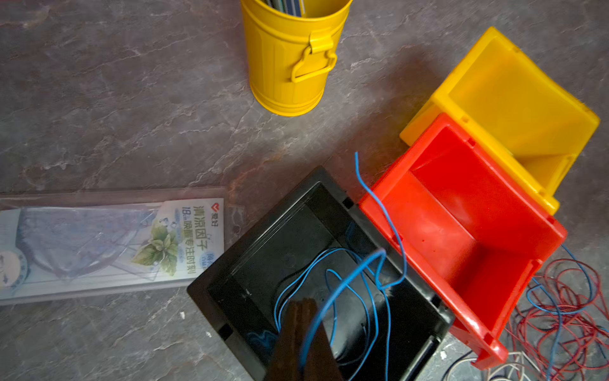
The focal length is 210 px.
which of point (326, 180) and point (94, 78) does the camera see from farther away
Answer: point (94, 78)
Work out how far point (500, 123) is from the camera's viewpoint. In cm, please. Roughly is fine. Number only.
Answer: 27
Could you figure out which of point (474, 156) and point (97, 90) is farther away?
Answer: point (97, 90)
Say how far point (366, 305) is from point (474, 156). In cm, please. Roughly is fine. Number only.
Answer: 16
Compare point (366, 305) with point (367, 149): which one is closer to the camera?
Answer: point (366, 305)
